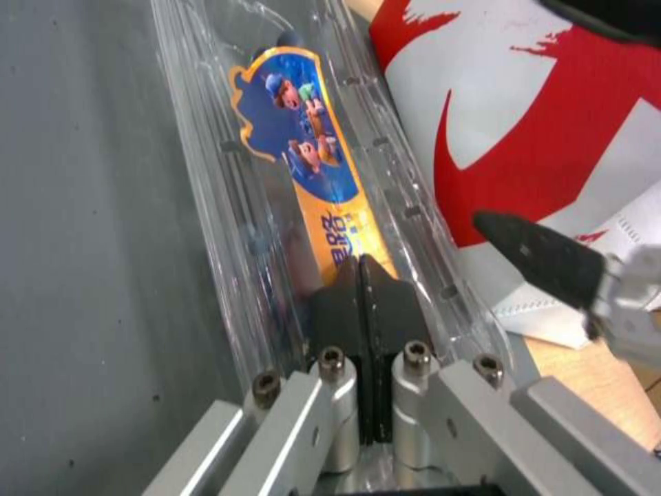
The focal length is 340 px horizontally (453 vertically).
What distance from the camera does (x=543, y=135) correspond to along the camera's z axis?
206 millimetres

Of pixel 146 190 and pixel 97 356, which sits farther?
pixel 146 190

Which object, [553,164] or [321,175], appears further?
[553,164]

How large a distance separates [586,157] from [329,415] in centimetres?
19.1

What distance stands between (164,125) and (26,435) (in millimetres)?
102

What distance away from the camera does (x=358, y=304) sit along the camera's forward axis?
116 mm

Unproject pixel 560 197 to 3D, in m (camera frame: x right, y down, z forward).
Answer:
(0.138, -0.026, 0.196)

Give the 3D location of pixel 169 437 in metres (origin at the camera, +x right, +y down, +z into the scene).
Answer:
(-0.048, 0.041, 0.099)

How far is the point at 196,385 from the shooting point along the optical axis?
4.32 inches

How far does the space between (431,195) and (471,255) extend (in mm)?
49

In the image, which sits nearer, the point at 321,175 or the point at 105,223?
the point at 105,223

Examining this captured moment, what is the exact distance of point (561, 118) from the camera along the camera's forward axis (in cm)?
19.8

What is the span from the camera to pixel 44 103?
0.400 ft

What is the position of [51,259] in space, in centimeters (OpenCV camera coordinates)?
(-8.6, 0.1, 10.2)

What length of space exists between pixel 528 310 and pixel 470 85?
0.132 meters

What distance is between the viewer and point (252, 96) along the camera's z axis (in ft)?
0.523

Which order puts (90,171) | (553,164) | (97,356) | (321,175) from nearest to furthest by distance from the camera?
(97,356) < (90,171) < (321,175) < (553,164)

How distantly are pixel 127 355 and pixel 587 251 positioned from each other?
0.601 feet

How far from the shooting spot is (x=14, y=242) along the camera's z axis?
9.8cm

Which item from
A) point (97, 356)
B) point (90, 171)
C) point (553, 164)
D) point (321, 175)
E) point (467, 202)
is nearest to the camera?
point (97, 356)

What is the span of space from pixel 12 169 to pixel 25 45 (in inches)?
1.91

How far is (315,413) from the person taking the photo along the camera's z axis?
0.271 feet

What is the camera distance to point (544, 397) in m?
0.078
